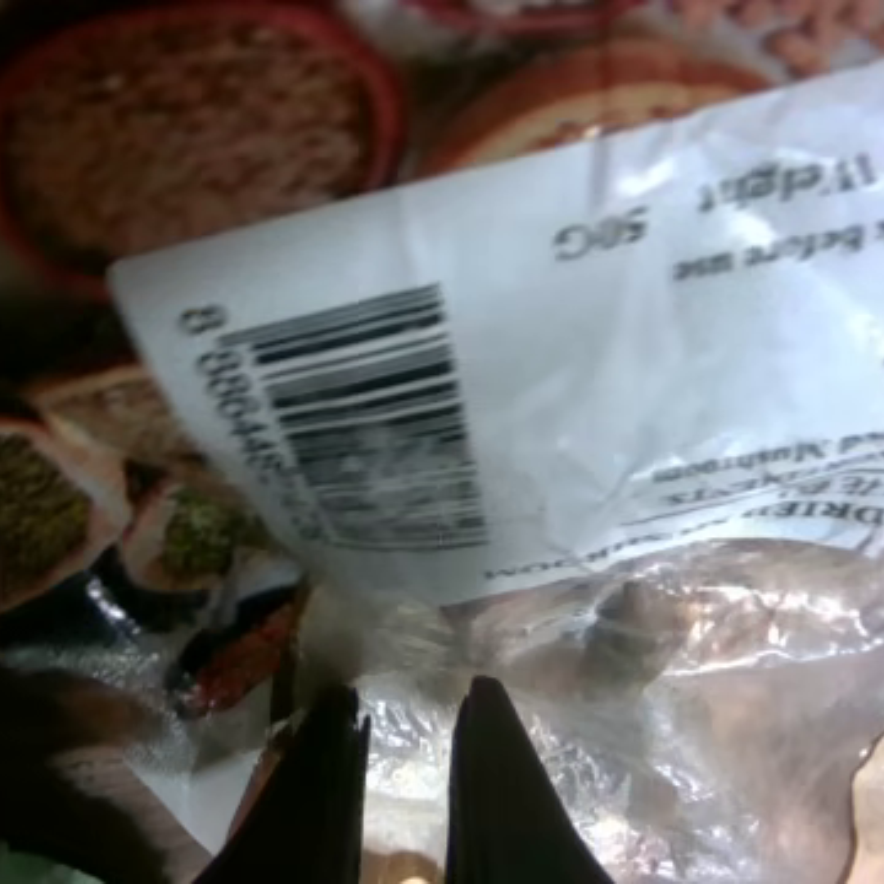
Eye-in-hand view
Query: Looking at the barcode label at x=349, y=367, how wide is it? Use a full sentence.
Result: The barcode label at x=349, y=367 has a width of 14 millimetres.
Query: distance camera the barcode label at x=349, y=367
Use a full sentence.
Result: The camera is separated from the barcode label at x=349, y=367 by 58 millimetres.
